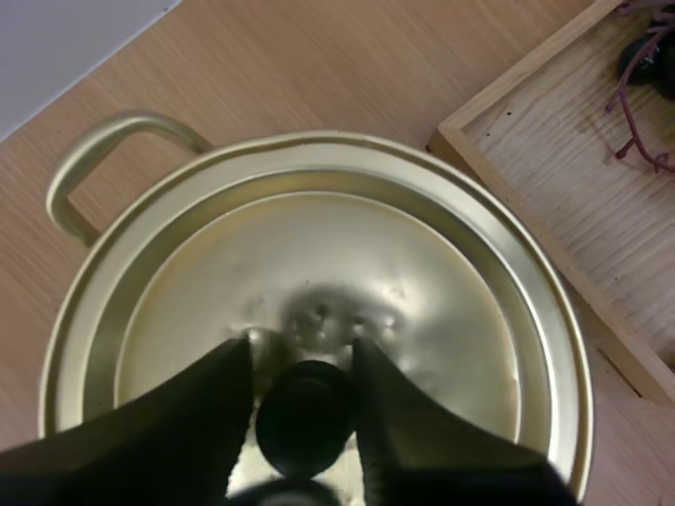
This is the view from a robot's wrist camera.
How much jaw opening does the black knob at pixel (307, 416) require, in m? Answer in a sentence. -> For the black knob at pixel (307, 416), the width is 0.024 metres.
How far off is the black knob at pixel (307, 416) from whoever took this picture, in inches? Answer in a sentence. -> From where the picture was taken, the black knob at pixel (307, 416) is about 4.2 inches away.
